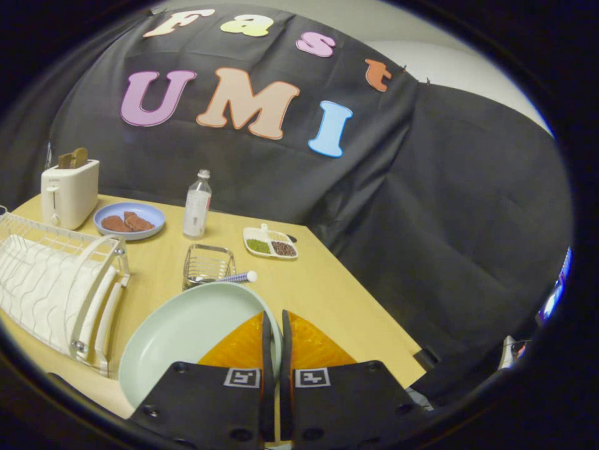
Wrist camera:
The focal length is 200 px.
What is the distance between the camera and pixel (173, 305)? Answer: The camera is 17.7 cm from pixel (173, 305).
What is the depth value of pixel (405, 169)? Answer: 95.8 cm.
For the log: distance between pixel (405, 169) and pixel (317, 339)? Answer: About 110.9 cm, straight-line.
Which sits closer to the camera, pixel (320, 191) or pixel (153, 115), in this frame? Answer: Pixel (153, 115), it seems.
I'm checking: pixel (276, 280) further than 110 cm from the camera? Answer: No
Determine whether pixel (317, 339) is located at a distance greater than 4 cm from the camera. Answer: Yes
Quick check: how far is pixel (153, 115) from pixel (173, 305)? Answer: Roughly 80.6 cm.
